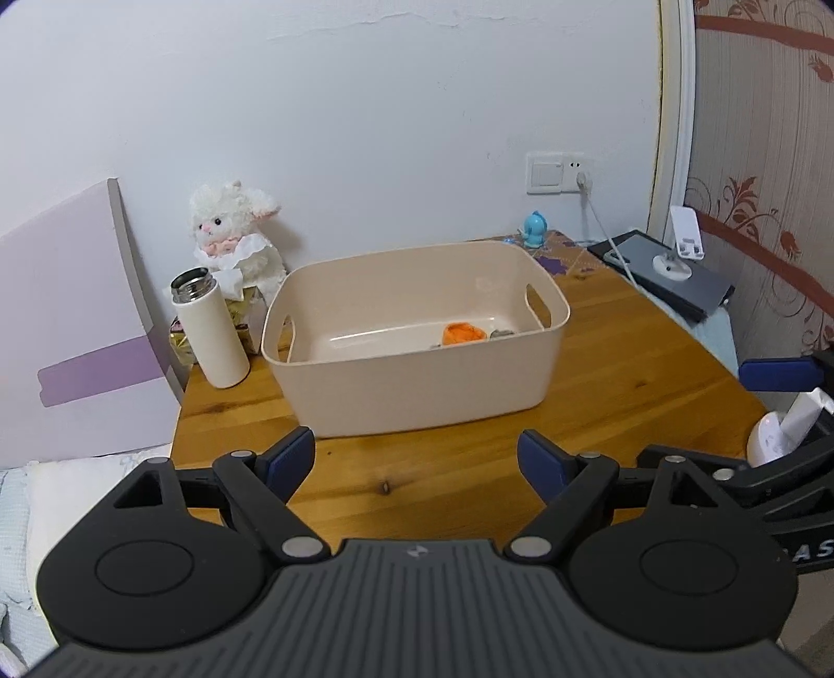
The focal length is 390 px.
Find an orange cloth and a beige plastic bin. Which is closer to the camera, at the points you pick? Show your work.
Orange cloth: pixel (458, 330), depth ≈ 49.1 cm
Beige plastic bin: pixel (363, 370), depth ≈ 32.6 cm
Depths: 32.6 < 49.1
Answer: beige plastic bin
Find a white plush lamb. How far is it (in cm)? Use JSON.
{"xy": [233, 248], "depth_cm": 54.4}
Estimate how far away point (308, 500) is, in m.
0.34
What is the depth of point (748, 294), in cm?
65.4
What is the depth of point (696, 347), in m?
0.46
